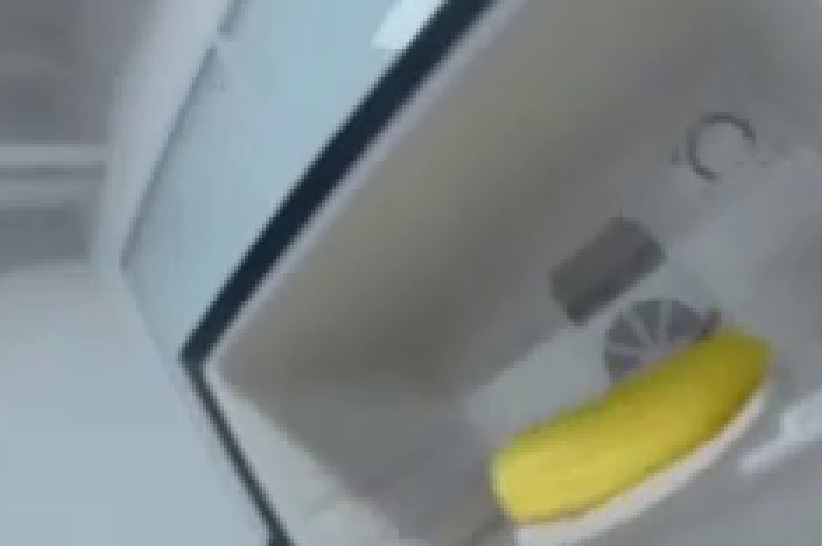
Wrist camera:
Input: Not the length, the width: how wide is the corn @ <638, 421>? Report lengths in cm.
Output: Roughly 4.5 cm
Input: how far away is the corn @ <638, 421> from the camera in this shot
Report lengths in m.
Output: Roughly 0.238 m
